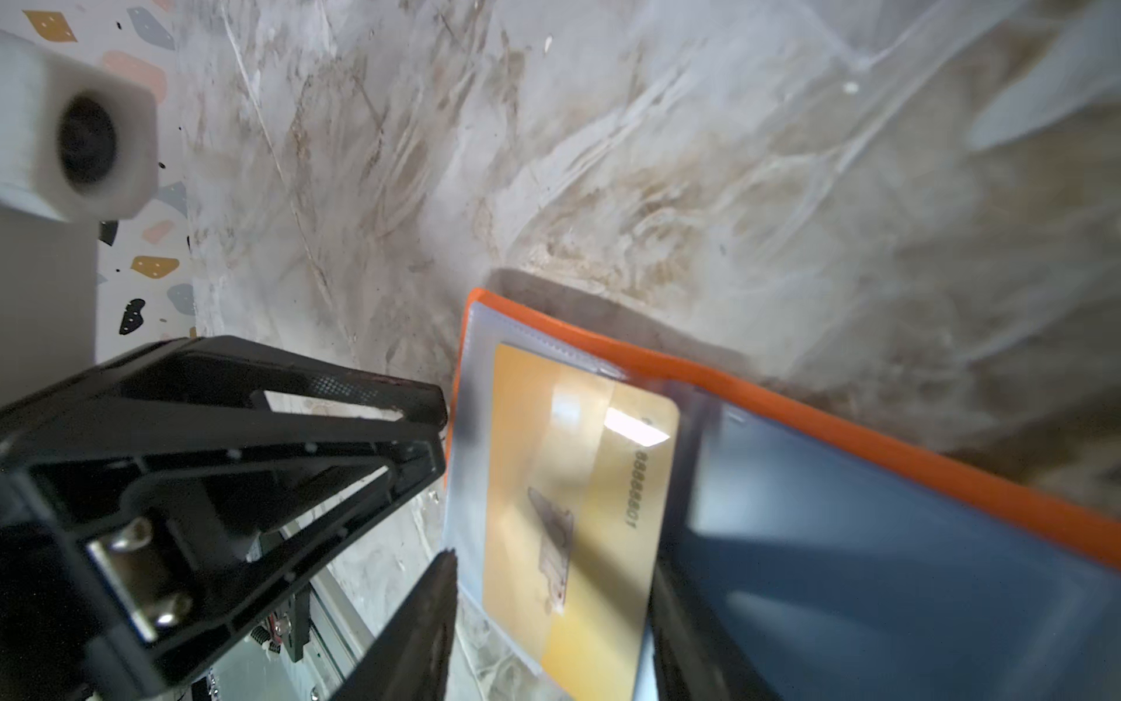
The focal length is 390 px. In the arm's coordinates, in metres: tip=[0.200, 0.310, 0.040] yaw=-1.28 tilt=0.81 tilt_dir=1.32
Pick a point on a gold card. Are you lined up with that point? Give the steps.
Gold card: at (581, 431)
Going straight down, the gripper lands at: (573, 554)
Error right in the image ≈ 0.003 m
Error up in the image ≈ 0.030 m
Image right, in the arm's axes = (cos(yaw), sin(yaw)) = (cos(-1.28), sin(-1.28)) = (0.287, -0.958)
Image up, in the arm's axes = (-sin(yaw), cos(yaw)) = (0.958, 0.287)
Move = error right * image right + error up * image up = 0.003 * (0.287, -0.958) + 0.030 * (0.958, 0.287) = (0.030, 0.006) m
New position = tip + move = (0.200, 0.310) + (0.030, 0.006) = (0.230, 0.316) m
Distance to move = sqrt(0.030^2 + 0.006^2) = 0.031 m
Lined up (within 0.02 m)? 0.031 >= 0.02, so no
